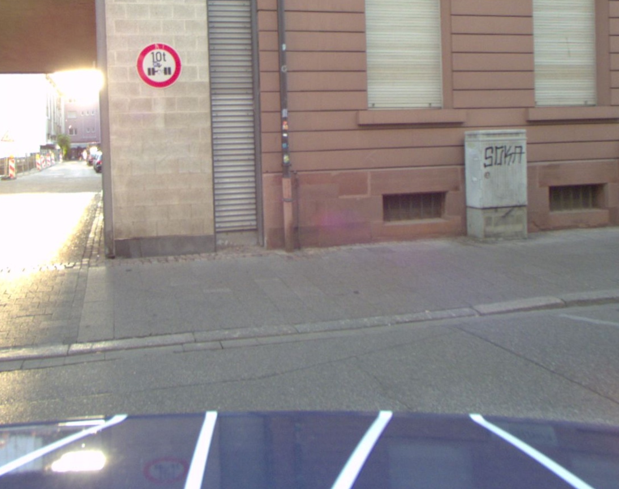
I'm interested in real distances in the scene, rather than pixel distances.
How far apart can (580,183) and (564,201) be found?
0.38 m

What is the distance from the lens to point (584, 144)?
851cm

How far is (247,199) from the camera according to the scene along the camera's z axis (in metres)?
7.05

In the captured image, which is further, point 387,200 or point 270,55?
point 387,200

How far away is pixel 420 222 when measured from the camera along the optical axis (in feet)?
25.8

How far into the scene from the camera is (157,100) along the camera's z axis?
6110mm

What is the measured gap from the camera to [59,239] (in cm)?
871

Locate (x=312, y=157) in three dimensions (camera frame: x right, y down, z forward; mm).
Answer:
(-15, -1193, 7020)

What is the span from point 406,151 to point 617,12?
4.04 m

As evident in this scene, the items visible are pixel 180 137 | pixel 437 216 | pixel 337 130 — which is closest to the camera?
pixel 180 137

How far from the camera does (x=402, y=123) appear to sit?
7336 millimetres

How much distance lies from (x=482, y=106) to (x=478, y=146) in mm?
749

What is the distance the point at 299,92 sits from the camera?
6.78 metres

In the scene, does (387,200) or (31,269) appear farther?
(387,200)

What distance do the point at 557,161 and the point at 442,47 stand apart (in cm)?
242

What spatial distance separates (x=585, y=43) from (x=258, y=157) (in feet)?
18.2

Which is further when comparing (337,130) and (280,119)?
(337,130)

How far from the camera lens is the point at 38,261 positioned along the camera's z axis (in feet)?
22.6

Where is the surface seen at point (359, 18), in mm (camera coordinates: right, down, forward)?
(652, -3067, 6844)

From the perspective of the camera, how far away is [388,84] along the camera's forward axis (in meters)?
7.48

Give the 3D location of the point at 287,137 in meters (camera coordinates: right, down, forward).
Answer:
(-0.34, -1.43, 6.80)

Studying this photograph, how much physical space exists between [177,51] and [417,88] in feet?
11.7

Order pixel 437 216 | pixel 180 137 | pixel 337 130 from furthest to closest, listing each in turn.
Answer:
pixel 437 216 → pixel 337 130 → pixel 180 137
